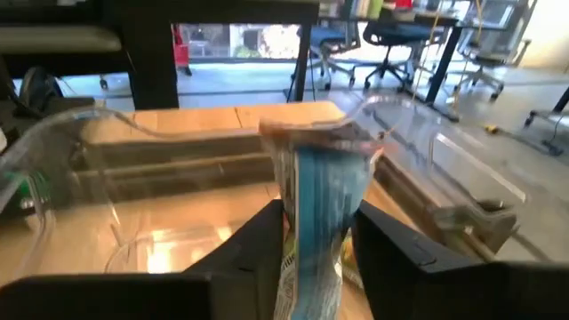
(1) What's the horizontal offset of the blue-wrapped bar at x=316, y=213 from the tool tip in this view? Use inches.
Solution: 0.1 inches left
